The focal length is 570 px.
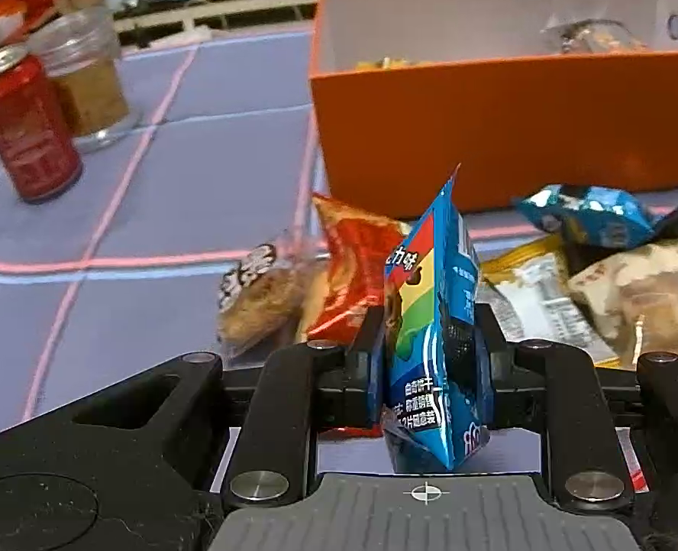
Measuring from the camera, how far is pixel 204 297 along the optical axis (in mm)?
324

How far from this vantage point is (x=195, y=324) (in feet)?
1.019

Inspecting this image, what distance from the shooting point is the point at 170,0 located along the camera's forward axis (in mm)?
1525

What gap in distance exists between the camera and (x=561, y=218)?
26.7 cm

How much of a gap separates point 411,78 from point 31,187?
31.3 centimetres

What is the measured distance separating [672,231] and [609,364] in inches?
2.92

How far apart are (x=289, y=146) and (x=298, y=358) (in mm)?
335

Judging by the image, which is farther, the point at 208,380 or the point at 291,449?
the point at 208,380

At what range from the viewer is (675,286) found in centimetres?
22.3

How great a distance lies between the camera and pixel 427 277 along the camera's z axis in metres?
0.122

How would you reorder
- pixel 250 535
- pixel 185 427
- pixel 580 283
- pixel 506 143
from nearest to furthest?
pixel 250 535, pixel 185 427, pixel 580 283, pixel 506 143

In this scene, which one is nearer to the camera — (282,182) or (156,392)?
(156,392)

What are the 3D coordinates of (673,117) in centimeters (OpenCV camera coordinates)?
(19.4, -8.9, 28.2)

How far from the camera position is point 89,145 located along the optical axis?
449mm

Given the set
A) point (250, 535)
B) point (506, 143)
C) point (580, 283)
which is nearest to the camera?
point (250, 535)

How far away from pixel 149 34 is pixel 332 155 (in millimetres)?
1547

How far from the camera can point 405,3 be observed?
15.64 inches

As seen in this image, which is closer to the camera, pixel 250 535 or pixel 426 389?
pixel 250 535

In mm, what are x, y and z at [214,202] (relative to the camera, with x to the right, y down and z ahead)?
(-86, -47, 382)

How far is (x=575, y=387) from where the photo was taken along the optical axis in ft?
0.280

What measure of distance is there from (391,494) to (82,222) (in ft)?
1.258

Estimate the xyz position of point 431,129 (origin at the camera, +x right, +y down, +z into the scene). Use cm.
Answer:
(4.9, -7.7, 29.3)

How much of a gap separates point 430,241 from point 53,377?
0.261 meters
